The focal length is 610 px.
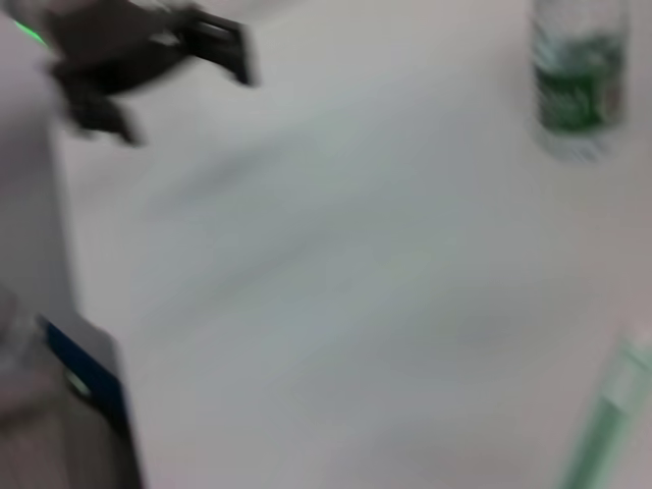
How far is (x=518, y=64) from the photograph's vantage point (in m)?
0.519

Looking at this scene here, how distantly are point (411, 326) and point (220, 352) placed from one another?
131 millimetres

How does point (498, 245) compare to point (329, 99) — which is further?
point (329, 99)

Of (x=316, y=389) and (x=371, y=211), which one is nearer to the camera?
(x=316, y=389)

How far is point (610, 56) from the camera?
0.394 m

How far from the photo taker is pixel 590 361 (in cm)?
33.8

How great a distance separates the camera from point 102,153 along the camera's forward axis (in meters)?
0.628

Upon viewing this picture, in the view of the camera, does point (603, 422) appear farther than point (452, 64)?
No

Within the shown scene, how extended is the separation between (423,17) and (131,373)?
428mm

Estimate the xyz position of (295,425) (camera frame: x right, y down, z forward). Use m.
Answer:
(-0.022, 0.106, 0.367)

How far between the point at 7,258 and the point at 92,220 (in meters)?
0.439

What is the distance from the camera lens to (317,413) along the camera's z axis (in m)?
0.368

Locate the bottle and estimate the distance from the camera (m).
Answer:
(578,86), 0.407 m

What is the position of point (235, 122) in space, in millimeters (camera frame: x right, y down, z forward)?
(-93, -118, 593)

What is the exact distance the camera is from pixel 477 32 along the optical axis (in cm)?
56.8

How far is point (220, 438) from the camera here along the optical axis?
1.235 feet

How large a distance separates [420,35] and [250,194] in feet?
0.766

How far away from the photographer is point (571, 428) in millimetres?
320
